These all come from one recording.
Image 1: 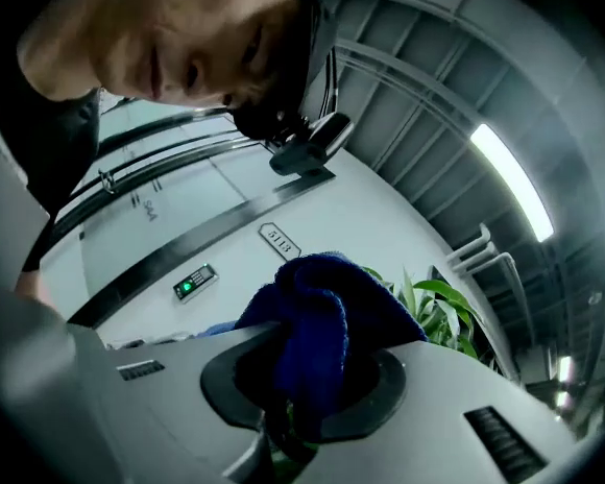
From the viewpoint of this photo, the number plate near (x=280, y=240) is 0.843 metres away.
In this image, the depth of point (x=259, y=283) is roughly 0.696 metres.
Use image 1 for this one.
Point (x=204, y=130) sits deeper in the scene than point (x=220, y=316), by 0.726 metres.
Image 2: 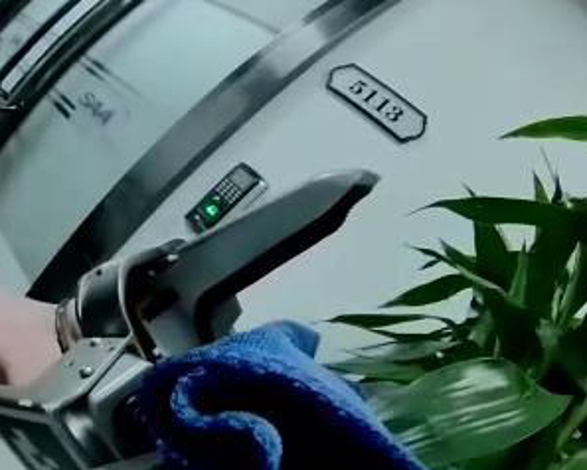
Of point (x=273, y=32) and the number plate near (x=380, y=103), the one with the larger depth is point (x=273, y=32).
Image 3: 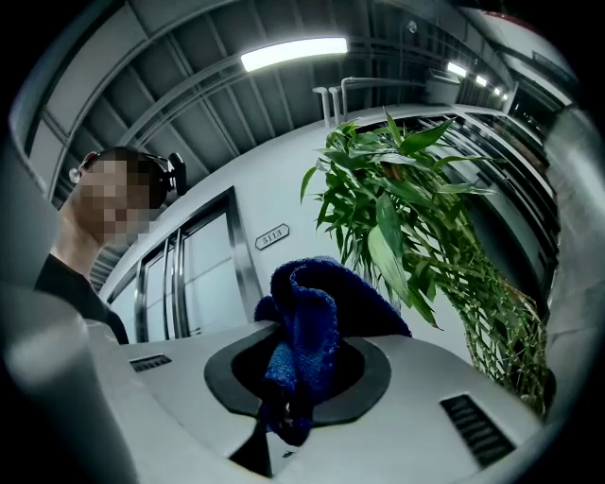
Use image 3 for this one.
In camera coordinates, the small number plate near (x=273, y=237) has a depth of 0.982 metres.
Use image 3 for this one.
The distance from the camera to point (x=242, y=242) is 1.018 metres.
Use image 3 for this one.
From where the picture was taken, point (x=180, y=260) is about 1.200 metres away.
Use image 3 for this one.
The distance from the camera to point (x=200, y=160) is 1.543 metres.
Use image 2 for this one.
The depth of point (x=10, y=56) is 0.893 metres.
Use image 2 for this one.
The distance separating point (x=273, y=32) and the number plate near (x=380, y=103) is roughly 0.421 metres.
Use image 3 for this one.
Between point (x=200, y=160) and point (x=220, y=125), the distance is 0.542 metres.
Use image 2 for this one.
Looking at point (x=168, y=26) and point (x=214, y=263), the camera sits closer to point (x=214, y=263).
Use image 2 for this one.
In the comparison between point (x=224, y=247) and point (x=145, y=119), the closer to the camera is point (x=224, y=247).
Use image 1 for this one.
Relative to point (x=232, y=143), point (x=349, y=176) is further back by 0.227 metres.
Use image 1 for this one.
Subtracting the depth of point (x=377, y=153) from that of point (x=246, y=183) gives -0.494 metres.
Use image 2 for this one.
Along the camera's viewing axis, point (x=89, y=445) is 0.070 metres out.
